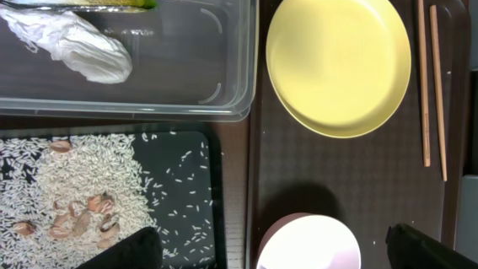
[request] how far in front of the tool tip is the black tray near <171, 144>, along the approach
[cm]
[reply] approximately 18.9 centimetres
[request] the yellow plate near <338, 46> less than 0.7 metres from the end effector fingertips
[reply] yes
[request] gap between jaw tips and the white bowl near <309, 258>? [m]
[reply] approximately 0.264 metres
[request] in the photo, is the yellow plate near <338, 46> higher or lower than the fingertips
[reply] higher
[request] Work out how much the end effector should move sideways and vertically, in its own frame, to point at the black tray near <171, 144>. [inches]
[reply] left 4.2 inches; down 2.2 inches
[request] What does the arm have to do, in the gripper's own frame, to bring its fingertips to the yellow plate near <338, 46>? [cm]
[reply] right 8.1 centimetres; up 3.2 centimetres; forward 28.0 centimetres
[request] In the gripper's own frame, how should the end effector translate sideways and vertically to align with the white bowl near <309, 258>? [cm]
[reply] right 4.7 centimetres; down 19.9 centimetres
